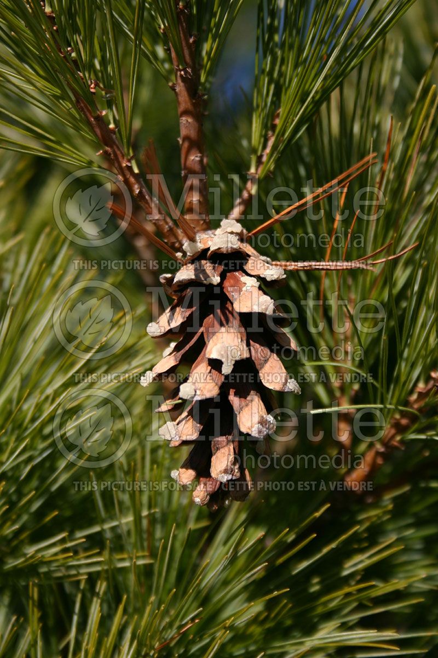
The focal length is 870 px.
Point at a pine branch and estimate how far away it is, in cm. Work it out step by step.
Pixel: (128, 173)
Edge pixels: (75, 94), (178, 248)
Size in the image = sqrt((178 - 75)**2 + (248 - 94)**2) = 185 px
True size ~ 6.3 cm
Depth = focal length * true size / size in the image = 870 * 6.3 / 185 = 29.6 cm
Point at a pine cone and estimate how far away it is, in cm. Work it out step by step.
Pixel: (222, 359)
Edge pixels: (216, 508), (226, 220)
Size in the image = sqrt((226 - 216)**2 + (508 - 220)**2) = 288 px
True size ~ 9.8 cm
Depth = focal length * true size / size in the image = 870 * 9.8 / 288 = 29.6 cm
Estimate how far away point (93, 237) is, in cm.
43.8
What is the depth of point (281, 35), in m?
0.31
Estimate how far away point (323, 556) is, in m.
0.34
